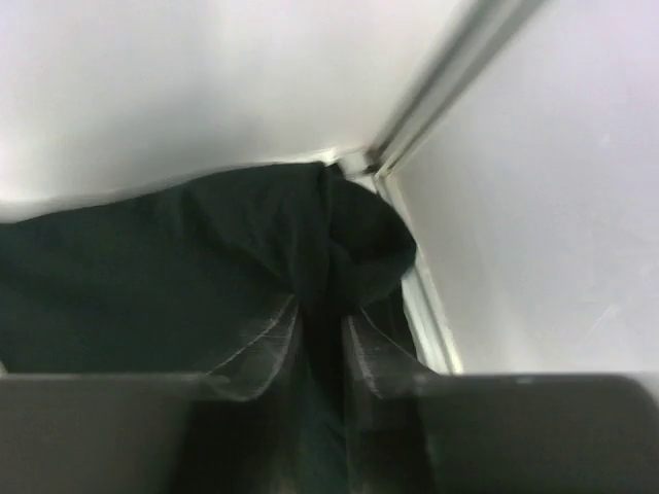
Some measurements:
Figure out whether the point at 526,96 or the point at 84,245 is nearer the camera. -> The point at 526,96.
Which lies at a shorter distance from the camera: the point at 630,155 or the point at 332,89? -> The point at 630,155.
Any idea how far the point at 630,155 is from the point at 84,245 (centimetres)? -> 38.4 cm.
